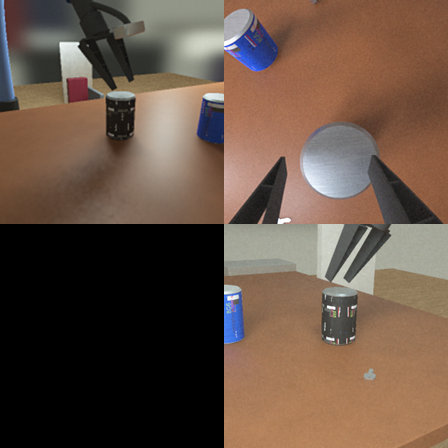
Operator: What's the z-distance of the can at x=338, y=160 from the camera? Give it in mm. Digits only.
Robot: 127
Operator: What depth does the camera see the key at x=284, y=220 at? Give it in mm. Digits only.
Robot: 213
Operator: Q: distance between the can at x=338, y=160 and the spot at x=370, y=91? Give it in mm. Digits only.
Robot: 155
